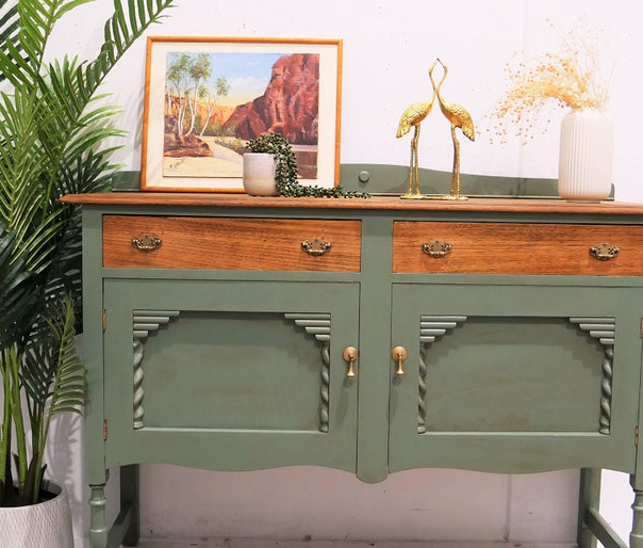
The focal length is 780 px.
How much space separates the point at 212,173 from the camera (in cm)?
237

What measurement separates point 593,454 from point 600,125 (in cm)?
90

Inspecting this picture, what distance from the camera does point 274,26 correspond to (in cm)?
237

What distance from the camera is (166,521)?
249 centimetres

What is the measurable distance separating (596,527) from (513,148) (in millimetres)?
1170

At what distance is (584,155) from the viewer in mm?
2173

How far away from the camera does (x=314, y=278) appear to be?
76.1 inches

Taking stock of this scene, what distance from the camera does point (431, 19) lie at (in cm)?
237

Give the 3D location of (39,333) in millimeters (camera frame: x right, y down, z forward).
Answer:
(-792, 166, 2179)

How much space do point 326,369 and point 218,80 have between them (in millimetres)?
978

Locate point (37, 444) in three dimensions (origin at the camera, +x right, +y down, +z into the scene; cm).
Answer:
(-79, 47, 215)

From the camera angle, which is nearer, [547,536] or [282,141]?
[282,141]

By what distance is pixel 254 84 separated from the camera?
236 centimetres

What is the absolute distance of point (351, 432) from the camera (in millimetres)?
1971

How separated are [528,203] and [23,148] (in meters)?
1.30

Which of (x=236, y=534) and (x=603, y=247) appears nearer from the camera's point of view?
(x=603, y=247)

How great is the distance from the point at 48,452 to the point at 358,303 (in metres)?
1.20

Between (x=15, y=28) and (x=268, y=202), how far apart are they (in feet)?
3.07

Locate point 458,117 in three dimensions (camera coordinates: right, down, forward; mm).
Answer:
(380, -433, 2161)

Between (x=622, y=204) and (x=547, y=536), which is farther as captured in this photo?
(x=547, y=536)

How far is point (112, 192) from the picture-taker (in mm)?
2300
